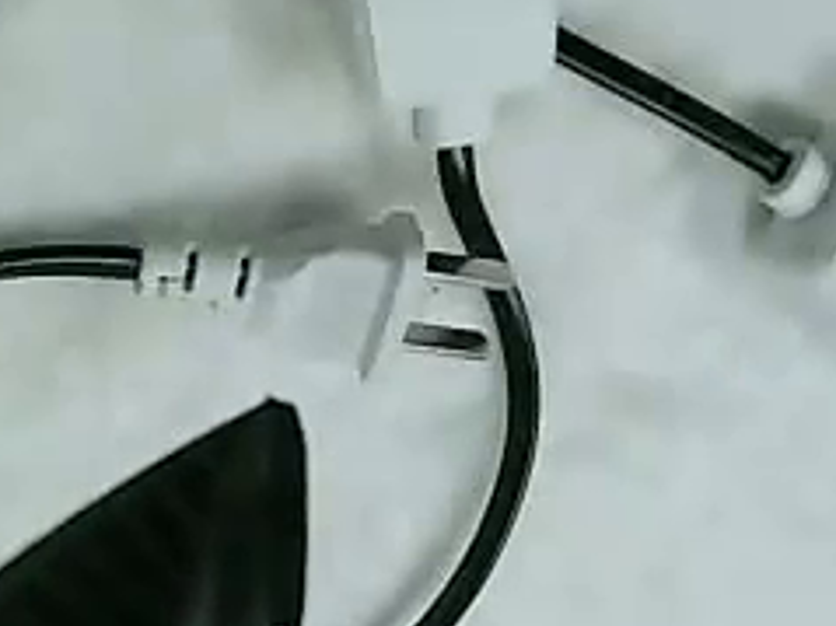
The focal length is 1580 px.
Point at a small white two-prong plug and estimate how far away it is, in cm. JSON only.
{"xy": [330, 295], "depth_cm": 22.1}
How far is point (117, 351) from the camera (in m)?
0.22
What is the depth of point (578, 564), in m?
0.26
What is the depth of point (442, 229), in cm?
23.8
